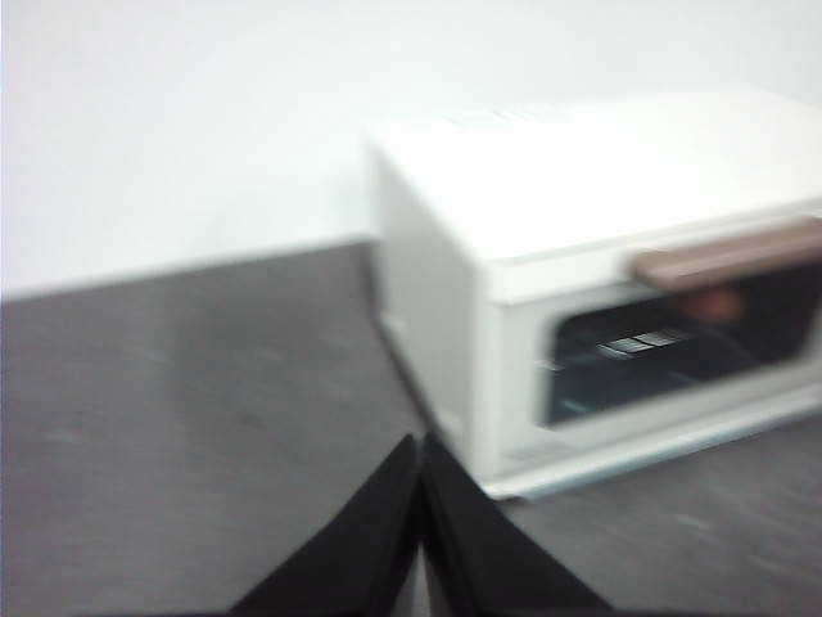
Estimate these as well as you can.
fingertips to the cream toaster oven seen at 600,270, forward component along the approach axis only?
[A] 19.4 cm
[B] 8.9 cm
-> A
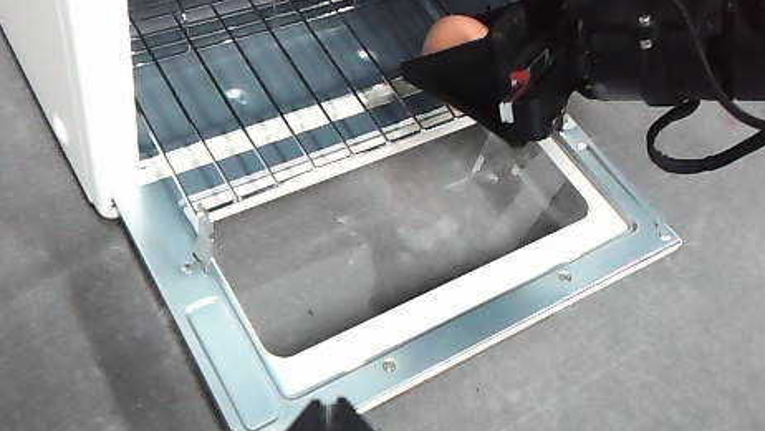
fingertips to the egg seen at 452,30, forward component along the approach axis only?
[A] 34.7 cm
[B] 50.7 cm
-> A
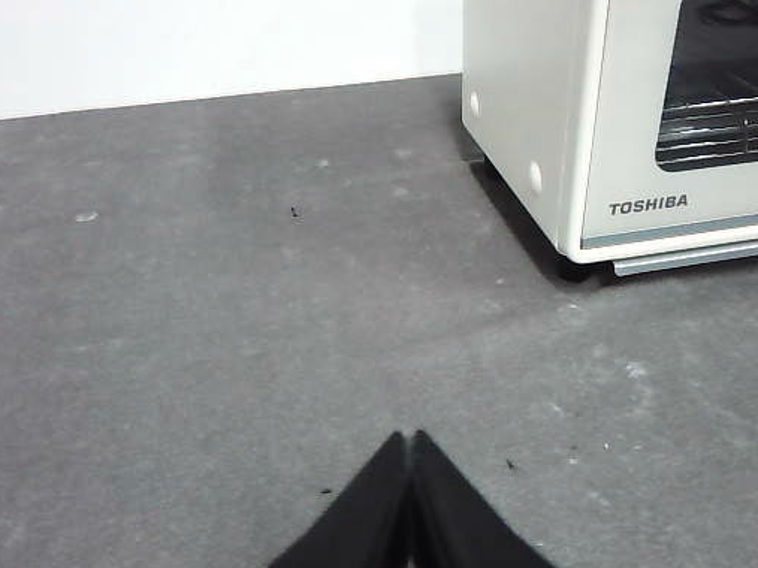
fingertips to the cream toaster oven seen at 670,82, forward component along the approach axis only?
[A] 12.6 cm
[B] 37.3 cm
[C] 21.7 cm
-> C
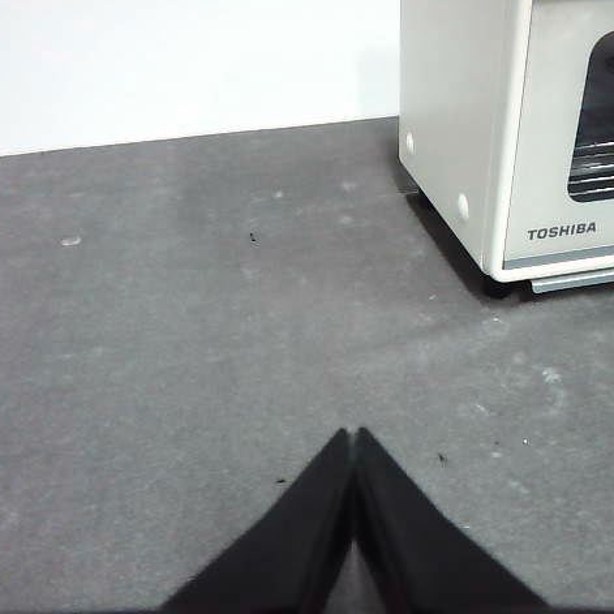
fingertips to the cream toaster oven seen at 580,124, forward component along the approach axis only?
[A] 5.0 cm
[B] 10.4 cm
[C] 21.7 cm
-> C
